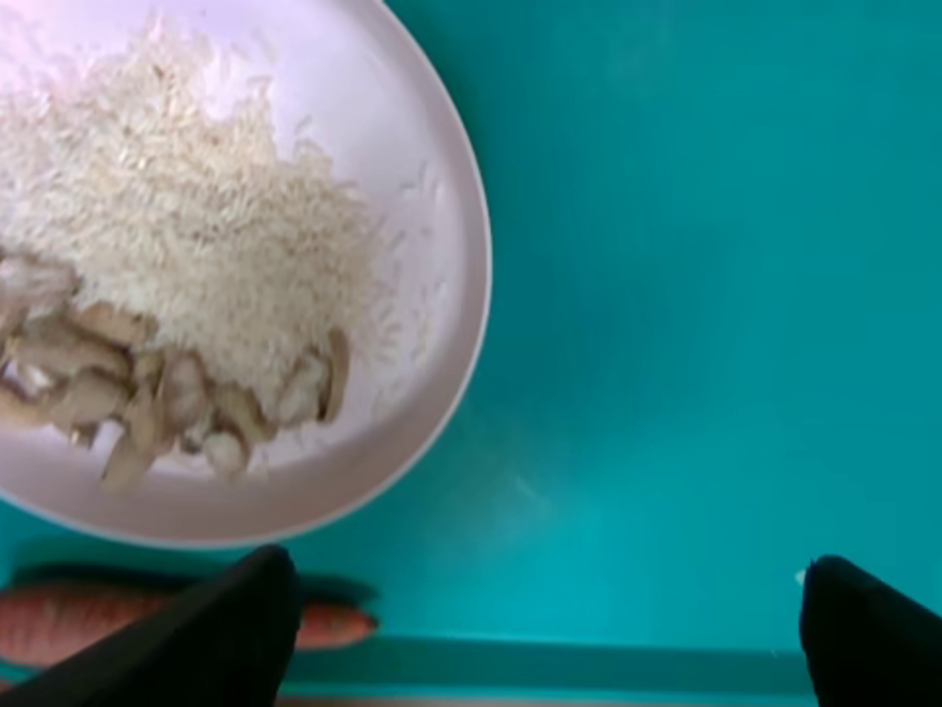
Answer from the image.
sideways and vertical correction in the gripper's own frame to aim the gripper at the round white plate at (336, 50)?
left: 59 mm; up: 71 mm
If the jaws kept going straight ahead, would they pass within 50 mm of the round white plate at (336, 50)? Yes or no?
no
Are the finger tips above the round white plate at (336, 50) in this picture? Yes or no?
no
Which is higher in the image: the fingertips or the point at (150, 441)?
the point at (150, 441)
